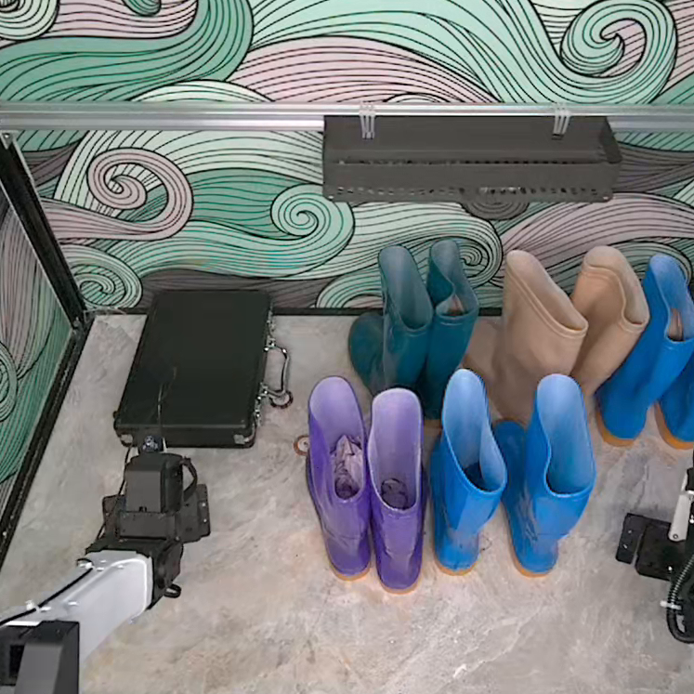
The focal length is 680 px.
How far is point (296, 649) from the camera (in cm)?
85.8
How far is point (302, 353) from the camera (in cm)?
118.0
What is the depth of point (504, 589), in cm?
90.1
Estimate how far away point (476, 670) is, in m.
0.839
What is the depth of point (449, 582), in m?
0.913
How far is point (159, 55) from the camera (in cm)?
93.1
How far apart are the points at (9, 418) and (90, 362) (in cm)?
16.0
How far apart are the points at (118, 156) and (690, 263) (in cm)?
98.7
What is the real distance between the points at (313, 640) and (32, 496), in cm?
47.6
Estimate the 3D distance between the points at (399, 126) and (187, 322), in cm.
48.1
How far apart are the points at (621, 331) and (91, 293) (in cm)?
92.6
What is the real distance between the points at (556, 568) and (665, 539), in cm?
15.4
